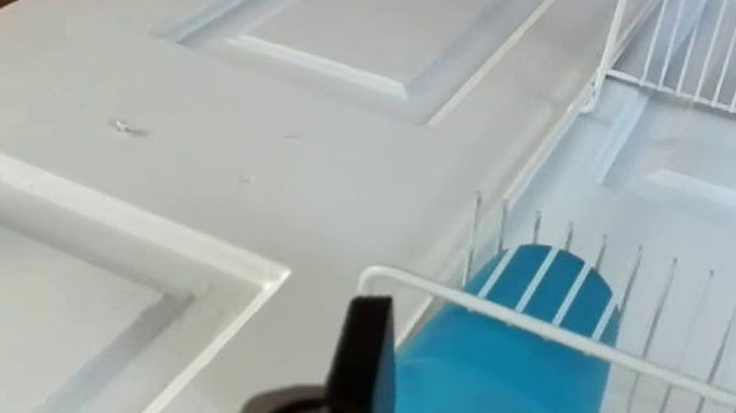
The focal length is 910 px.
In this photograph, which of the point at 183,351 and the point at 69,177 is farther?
the point at 69,177

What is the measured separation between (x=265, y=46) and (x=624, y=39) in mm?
278

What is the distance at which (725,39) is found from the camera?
73.3 cm

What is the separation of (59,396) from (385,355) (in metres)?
0.318

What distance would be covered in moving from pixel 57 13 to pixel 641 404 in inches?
20.35

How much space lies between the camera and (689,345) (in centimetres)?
45.4

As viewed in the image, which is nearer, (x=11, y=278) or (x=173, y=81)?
(x=11, y=278)

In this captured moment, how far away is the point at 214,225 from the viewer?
1.672ft

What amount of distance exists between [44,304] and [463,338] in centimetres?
25.8

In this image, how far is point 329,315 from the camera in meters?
0.454

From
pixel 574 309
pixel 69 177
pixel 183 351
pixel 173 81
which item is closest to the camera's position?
pixel 574 309

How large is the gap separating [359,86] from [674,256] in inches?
9.90

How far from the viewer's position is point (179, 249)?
50.1 centimetres

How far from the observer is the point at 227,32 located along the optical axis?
700 millimetres

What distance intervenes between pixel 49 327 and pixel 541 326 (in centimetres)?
26.5

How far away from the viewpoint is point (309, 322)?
450mm

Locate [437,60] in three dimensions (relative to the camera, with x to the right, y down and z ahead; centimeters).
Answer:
(5.3, -10.9, 68.2)

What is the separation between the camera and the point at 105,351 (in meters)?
0.441

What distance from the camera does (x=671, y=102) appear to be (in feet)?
2.131

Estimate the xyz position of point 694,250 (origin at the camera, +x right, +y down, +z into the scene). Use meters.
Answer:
(0.190, 0.026, 0.515)

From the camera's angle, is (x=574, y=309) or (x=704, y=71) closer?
(x=574, y=309)

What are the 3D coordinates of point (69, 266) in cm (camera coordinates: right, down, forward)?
(-15.1, 3.1, 48.9)

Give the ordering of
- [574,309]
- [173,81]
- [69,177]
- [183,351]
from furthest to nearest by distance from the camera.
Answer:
[173,81], [69,177], [183,351], [574,309]
